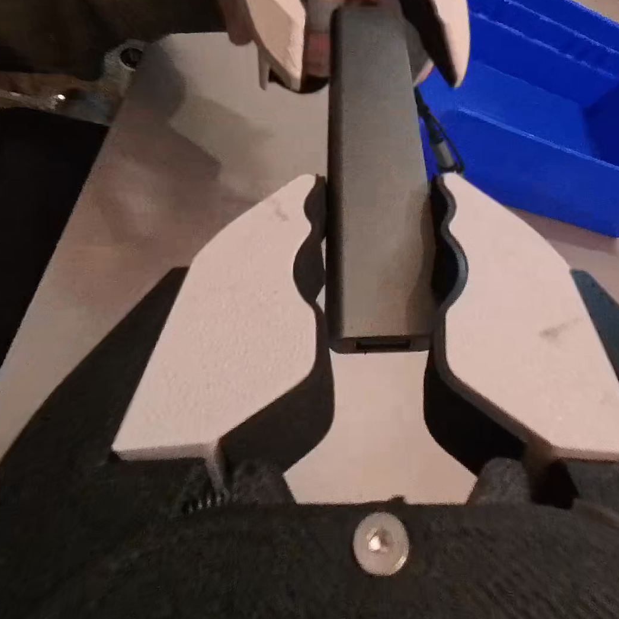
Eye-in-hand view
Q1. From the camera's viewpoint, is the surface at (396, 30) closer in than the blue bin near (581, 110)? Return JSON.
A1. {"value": true}

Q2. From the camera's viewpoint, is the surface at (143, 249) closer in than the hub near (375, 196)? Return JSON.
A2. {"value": false}

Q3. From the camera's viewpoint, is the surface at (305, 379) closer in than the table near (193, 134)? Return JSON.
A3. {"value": true}

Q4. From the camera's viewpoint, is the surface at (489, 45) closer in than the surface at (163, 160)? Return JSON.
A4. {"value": false}

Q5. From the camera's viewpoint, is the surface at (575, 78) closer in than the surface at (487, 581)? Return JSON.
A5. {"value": false}

